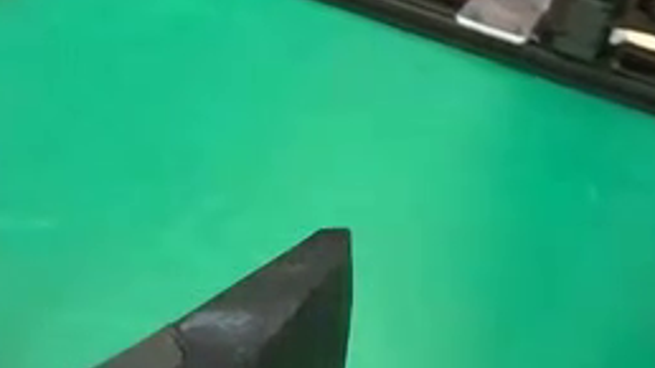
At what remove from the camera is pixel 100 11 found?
0.514 meters

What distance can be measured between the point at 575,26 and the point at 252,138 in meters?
0.234

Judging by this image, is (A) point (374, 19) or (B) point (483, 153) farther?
(A) point (374, 19)

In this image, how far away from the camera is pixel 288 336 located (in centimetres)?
7.8

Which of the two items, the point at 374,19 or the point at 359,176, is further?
the point at 374,19

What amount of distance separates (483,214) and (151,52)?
21.3cm

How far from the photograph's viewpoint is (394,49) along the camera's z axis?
0.533 metres

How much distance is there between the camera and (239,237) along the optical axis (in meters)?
0.368

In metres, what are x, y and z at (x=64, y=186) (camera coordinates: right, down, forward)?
(-0.112, 0.000, 0.380)

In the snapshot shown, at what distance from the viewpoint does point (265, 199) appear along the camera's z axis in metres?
0.390

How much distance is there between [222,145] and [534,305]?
0.560ft

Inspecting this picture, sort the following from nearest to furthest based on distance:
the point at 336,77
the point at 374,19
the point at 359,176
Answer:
1. the point at 359,176
2. the point at 336,77
3. the point at 374,19

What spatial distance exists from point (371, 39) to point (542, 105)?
0.392 feet

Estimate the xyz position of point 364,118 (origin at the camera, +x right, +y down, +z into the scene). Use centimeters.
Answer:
(2.2, -3.7, 46.1)

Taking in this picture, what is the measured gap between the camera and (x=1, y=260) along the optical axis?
338 mm

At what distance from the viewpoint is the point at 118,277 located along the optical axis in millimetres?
339

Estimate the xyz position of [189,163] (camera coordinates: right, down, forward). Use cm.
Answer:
(-6.3, -1.0, 40.4)

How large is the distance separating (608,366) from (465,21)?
28.1 cm

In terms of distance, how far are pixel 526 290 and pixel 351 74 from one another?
0.189 meters

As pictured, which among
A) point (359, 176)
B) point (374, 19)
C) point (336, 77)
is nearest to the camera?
point (359, 176)

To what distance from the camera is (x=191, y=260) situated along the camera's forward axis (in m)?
0.352

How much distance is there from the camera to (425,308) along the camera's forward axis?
0.347 meters
